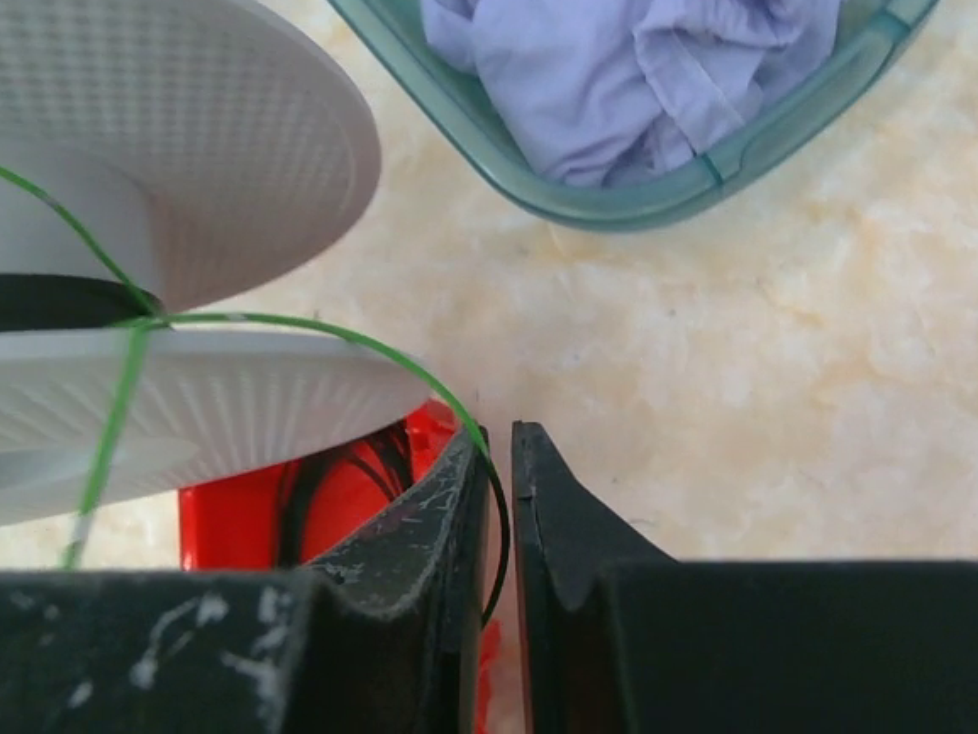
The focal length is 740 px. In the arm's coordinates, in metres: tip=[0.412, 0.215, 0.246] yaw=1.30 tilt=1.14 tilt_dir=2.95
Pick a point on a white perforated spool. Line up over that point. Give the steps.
White perforated spool: at (26, 31)
Where the gripper would land: (588, 492)
Error right in the image ≈ -0.068 m
Error up in the image ≈ 0.057 m
Image right, in the arm's axes = (cos(yaw), sin(yaw)) = (cos(1.30), sin(1.30)) = (0.267, 0.964)
Image up, in the arm's axes = (-sin(yaw), cos(yaw)) = (-0.964, 0.267)
Move = error right · image right + error up · image up = -0.068 · (0.267, 0.964) + 0.057 · (-0.964, 0.267) = (-0.073, -0.050) m
New position = tip + move = (0.412, 0.215) + (-0.073, -0.050) = (0.339, 0.165) m
Length of the move = √((-0.073)² + (-0.050)²) = 0.088 m
Lined up already (within 0.02 m)? 0.088 ≥ 0.02, so no
